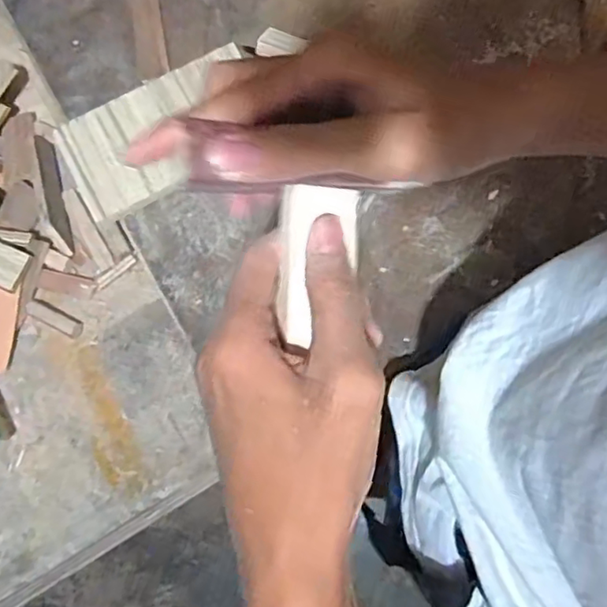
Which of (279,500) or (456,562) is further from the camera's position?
(456,562)

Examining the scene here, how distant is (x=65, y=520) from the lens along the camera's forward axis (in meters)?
0.589

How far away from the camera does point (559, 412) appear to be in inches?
13.18

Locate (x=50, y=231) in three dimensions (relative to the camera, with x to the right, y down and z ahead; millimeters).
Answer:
(-268, -78, 618)

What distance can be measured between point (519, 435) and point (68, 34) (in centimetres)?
59.7

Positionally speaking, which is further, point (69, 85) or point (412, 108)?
point (69, 85)

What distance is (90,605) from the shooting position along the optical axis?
130.1cm

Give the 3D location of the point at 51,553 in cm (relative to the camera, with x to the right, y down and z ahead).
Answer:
(-23.6, 23.0, 58.3)

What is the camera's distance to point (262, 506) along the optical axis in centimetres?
22.5

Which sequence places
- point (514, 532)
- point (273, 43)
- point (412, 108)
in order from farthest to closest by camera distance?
1. point (273, 43)
2. point (514, 532)
3. point (412, 108)

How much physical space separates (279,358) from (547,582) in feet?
0.726

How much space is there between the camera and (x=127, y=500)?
1.954ft

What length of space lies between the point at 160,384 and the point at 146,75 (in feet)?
1.085

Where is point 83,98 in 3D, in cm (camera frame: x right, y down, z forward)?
(-23.8, -22.1, 61.5)

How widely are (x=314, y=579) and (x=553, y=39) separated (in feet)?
1.981

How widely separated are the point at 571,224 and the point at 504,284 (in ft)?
0.311

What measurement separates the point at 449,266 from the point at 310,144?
1.258 feet

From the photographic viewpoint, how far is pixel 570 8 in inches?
24.24

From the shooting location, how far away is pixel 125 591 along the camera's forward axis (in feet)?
4.334

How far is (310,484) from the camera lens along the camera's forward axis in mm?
226

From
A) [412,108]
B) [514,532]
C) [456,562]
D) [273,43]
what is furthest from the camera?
[273,43]

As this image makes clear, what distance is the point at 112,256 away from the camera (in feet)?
2.037

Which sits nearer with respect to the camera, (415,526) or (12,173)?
(415,526)
